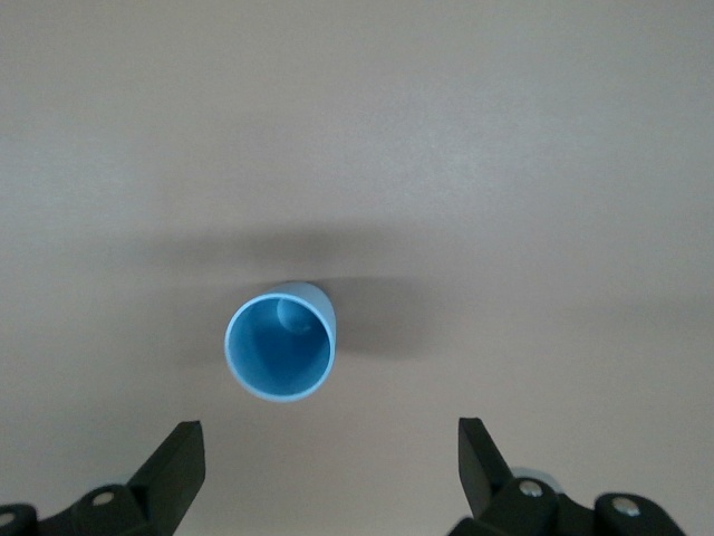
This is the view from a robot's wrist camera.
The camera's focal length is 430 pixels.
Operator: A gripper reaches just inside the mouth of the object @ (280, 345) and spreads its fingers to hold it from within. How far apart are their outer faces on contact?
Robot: approximately 7 cm
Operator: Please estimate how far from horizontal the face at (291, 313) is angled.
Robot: approximately 4 deg
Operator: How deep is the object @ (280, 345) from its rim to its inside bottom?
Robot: approximately 10 cm
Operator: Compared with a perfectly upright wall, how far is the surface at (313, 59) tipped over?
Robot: approximately 90 deg
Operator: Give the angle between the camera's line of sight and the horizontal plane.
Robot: approximately 80 deg
